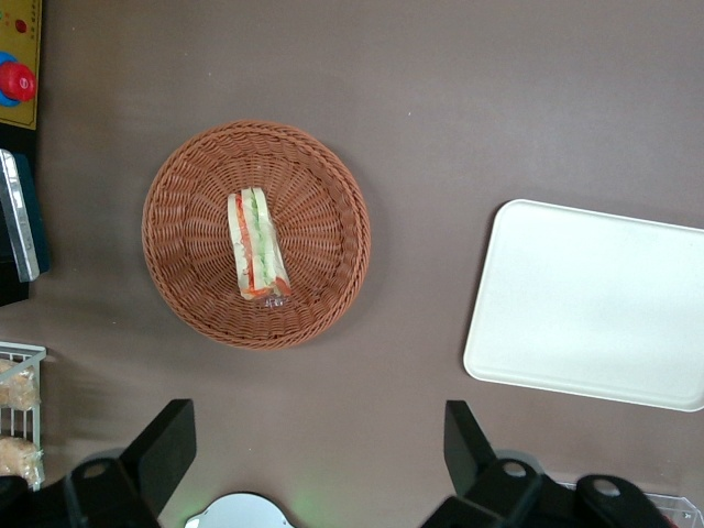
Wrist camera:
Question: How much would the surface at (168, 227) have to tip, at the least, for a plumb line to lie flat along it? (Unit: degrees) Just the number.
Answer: 33

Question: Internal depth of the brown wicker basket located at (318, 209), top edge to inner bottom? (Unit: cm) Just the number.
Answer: 4.2

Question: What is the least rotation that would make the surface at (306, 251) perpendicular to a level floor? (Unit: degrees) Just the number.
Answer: 88

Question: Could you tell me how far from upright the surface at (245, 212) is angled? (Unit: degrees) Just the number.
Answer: 48

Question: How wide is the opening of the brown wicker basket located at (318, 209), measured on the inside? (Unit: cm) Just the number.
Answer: 27.4

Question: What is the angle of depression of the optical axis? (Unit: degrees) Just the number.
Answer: 79

